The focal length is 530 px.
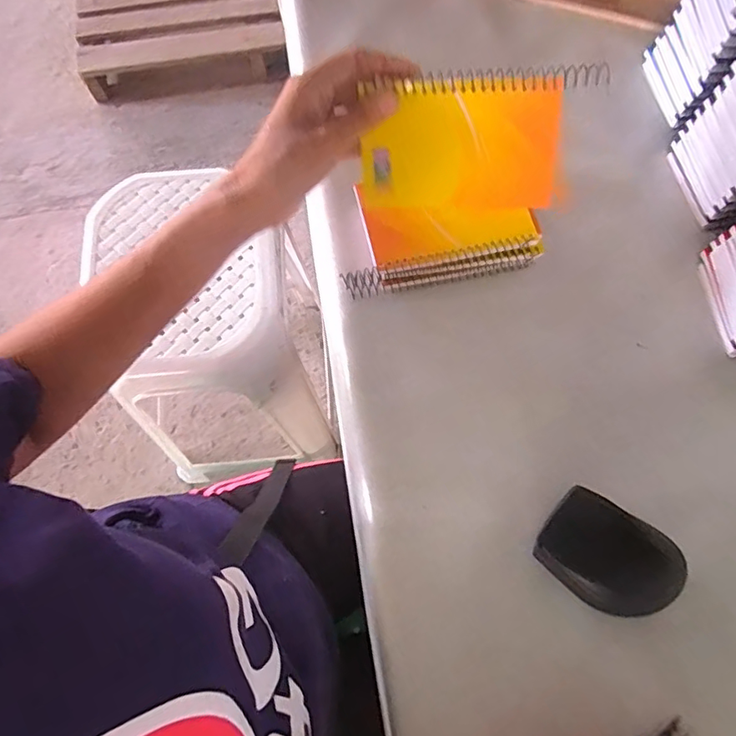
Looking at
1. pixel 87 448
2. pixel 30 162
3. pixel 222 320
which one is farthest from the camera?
pixel 30 162

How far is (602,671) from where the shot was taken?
34.4 cm

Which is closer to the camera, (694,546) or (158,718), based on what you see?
(158,718)

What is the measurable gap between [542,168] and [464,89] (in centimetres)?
7.2

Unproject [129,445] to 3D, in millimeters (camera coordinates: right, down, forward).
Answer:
(-525, 170, 1168)

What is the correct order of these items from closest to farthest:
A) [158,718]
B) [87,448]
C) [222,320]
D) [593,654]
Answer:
[158,718] < [593,654] < [222,320] < [87,448]

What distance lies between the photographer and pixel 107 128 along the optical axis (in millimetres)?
1425

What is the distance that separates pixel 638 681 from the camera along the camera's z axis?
34.3 cm

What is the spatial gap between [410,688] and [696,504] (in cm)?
24.0

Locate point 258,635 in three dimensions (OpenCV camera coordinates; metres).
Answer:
(-0.067, 0.163, 0.323)

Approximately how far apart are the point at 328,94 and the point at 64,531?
0.952ft

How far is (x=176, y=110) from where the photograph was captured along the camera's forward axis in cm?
145.2

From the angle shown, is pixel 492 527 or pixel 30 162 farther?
pixel 30 162

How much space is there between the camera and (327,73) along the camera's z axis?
334 mm

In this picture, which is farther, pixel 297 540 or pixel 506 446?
pixel 297 540

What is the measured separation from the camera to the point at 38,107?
55.31 inches

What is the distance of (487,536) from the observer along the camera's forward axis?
1.228 ft

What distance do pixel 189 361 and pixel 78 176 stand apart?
3.298 ft

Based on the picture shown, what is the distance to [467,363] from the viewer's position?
421mm

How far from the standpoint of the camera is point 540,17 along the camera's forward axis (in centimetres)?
52.4

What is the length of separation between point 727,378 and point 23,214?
5.005 feet

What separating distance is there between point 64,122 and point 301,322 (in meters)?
0.863

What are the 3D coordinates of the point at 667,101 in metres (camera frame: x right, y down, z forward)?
(0.277, -0.246, 0.489)
